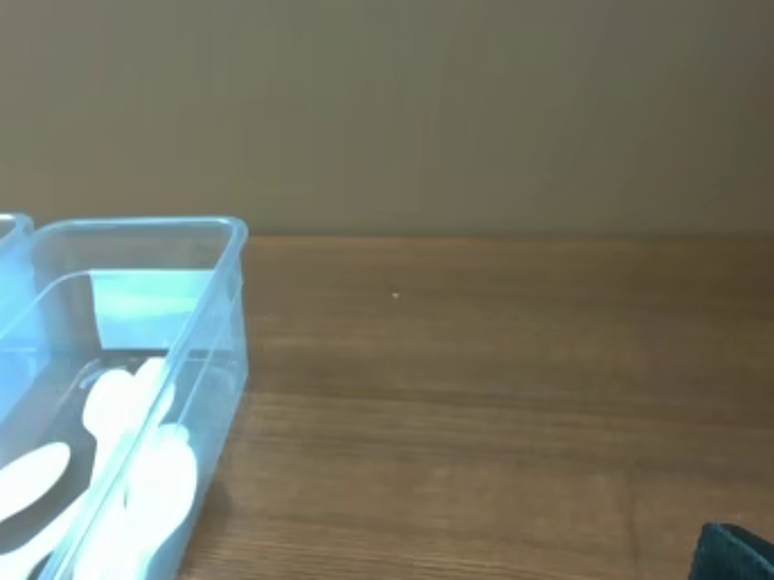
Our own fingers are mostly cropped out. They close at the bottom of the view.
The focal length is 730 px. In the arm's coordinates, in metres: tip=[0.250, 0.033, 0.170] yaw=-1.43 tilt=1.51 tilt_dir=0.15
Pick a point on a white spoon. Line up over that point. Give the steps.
White spoon: pixel (21, 481)
Going straight down, the gripper lands: below the picture
Error right in the picture ~ -0.176 m
Error up in the picture ~ 0.218 m
Picture right, in the arm's axes = (cos(yaw), sin(yaw)) = (cos(-1.43), sin(-1.43)) = (0.140, -0.990)
Picture up, in the arm's axes = (-sin(yaw), cos(yaw)) = (0.990, 0.140)
Move = error right * picture right + error up * picture up = -0.176 * (0.140, -0.990) + 0.218 * (0.990, 0.140) = (0.191, 0.205) m
Goal = tip + move = (0.250, 0.033) + (0.191, 0.205) = (0.441, 0.238) m
Length of the move = sqrt(0.191**2 + 0.205**2) = 0.280 m
Lined up already (within 0.02 m)? 0.280 >= 0.02, so no
